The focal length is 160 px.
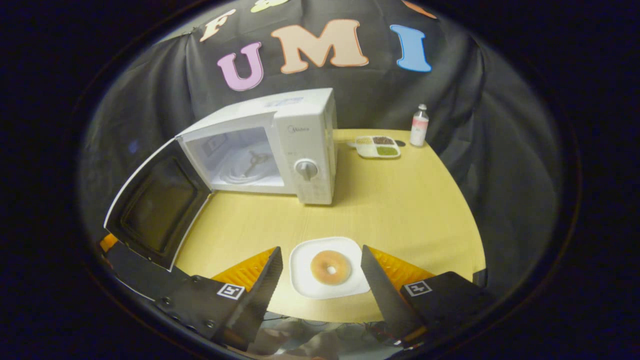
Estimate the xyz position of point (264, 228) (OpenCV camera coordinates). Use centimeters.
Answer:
(-13.3, 12.2, 34.9)

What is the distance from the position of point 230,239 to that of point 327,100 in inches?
16.50

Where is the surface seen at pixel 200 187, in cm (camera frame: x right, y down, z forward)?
(-37.4, 1.5, 39.4)

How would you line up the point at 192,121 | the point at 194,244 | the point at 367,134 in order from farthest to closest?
the point at 192,121
the point at 367,134
the point at 194,244

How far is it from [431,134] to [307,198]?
27.12 inches

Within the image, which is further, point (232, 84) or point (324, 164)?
point (232, 84)

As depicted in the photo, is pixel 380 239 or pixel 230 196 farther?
pixel 230 196

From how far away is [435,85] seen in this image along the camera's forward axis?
1.360 feet

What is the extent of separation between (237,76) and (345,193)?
0.77 metres

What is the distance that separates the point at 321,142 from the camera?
251mm

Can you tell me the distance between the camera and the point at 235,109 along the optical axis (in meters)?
0.35

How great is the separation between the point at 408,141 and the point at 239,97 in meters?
0.82

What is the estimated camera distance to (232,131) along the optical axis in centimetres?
28.3

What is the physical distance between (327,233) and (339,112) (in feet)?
1.88

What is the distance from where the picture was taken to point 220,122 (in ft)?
0.88

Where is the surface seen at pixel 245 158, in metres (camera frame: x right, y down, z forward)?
(-0.266, -0.100, 0.513)

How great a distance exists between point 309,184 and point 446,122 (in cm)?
73.7

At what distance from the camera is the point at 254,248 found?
0.31 meters

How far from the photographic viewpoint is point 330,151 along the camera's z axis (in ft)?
0.99

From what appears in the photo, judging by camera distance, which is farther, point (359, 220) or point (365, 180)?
point (365, 180)

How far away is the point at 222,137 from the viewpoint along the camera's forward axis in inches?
19.55

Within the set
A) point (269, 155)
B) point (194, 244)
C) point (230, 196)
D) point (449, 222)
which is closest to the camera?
point (449, 222)

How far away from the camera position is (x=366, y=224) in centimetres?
32.3
